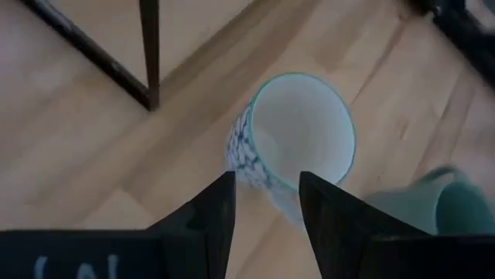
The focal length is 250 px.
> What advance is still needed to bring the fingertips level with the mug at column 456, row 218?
12.0 centimetres.
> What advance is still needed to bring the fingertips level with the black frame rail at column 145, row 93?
11.1 centimetres.
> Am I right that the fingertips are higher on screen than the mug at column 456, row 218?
Yes.
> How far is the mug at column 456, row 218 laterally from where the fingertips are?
20.6 centimetres to the right.
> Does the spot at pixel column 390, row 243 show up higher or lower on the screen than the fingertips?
Lower.
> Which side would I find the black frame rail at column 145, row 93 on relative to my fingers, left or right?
Left.
